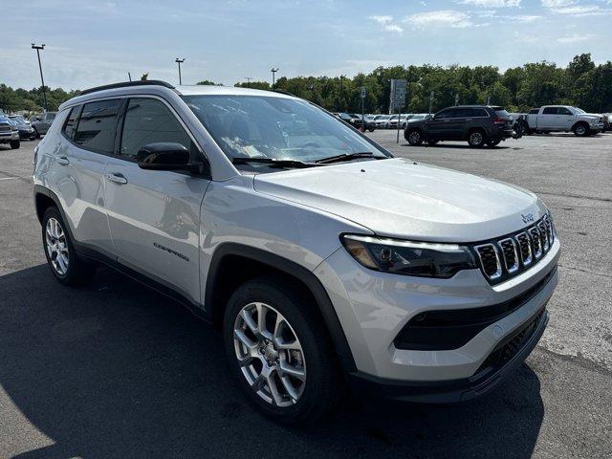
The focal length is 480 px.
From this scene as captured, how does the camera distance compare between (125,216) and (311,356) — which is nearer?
(311,356)

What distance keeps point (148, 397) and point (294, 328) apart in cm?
114

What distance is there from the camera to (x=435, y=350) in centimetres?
212

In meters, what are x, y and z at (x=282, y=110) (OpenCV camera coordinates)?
(-0.18, -0.92, 3.74)

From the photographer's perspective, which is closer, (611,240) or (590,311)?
(590,311)

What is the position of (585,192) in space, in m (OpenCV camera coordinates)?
(5.51, -0.73, 9.53)

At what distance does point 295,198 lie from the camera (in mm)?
2465

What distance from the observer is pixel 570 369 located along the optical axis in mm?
3193

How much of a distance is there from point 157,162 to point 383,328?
1.61 m

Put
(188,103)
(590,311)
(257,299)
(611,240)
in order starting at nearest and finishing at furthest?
1. (257,299)
2. (188,103)
3. (590,311)
4. (611,240)

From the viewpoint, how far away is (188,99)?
3.29 m

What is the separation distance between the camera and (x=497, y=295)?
2.17 meters

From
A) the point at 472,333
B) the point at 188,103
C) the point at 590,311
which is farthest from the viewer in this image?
the point at 590,311

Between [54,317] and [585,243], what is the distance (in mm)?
5895

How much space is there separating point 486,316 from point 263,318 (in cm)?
114

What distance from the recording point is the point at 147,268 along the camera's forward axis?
135 inches

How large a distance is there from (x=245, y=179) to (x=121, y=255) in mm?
1523

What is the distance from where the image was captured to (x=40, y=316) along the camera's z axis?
4.03 meters

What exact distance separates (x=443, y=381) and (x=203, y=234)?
1.54m

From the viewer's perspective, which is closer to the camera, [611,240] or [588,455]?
[588,455]

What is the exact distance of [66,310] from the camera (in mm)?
4160

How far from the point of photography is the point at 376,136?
35.7 meters

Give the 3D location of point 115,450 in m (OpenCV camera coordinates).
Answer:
(-0.97, 1.13, 2.46)
